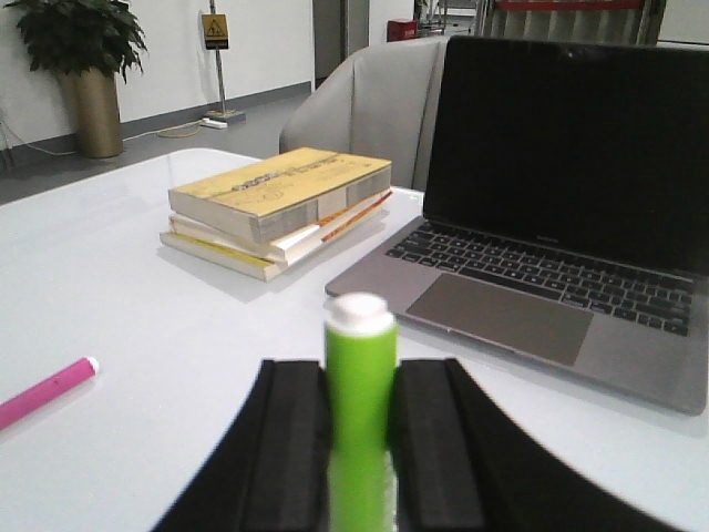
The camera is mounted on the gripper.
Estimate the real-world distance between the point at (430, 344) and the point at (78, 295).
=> Somewhere around 12.7 inches.
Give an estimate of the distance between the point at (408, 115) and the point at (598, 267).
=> 23.6 inches
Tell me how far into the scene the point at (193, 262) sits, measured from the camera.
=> 22.2 inches, roughly.
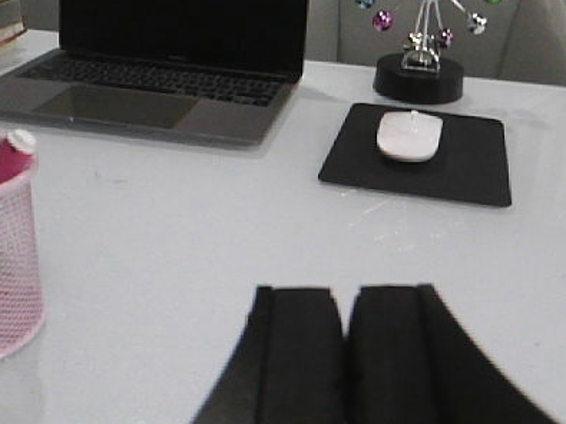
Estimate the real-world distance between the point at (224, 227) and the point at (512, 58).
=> Somewhere around 24.2 inches.
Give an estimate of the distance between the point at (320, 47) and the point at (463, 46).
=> 8.2 inches
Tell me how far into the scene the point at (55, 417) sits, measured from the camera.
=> 14.4 inches, roughly.
